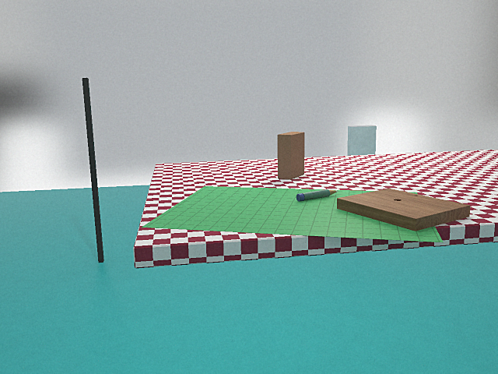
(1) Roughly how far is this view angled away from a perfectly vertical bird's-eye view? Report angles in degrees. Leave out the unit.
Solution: 78
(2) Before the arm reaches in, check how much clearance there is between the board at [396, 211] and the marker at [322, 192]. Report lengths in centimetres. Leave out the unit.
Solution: 7
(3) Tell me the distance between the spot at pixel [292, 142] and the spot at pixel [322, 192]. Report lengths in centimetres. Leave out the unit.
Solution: 20
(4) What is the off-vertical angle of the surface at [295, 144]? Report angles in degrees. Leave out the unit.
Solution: 0
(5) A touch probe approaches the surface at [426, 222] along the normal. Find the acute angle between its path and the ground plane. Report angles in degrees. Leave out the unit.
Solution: 0
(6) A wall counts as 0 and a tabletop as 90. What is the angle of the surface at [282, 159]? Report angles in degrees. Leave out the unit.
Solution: 0
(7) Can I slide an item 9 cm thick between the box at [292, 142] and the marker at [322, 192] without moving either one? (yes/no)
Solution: yes
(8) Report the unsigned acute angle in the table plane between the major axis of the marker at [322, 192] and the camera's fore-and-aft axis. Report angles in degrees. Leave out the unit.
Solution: 59
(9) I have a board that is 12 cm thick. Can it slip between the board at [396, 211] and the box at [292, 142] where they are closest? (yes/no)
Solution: yes
